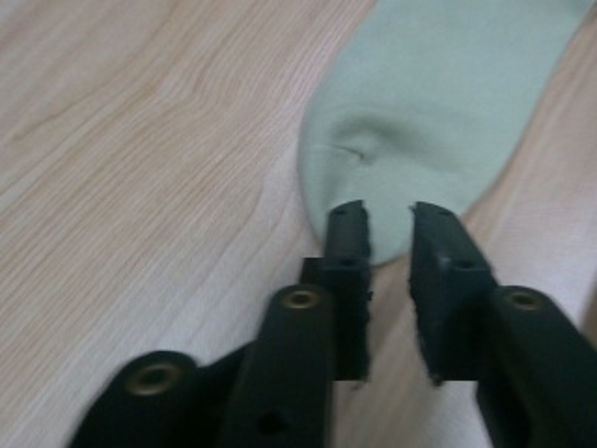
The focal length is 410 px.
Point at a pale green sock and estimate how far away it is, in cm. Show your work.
Position in the image: (428, 94)
Edges: (340, 55), (512, 148)
Span in pixels = √((512 − 340)² + (148 − 55)²) = 196 px
Actual span ≈ 7.5 cm
Depth = focal length × actual span / span in pixels = 410 × 7.5 / 196 = 15.7 cm
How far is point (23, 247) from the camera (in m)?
0.141
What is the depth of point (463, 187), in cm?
12.7
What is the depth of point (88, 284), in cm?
13.5
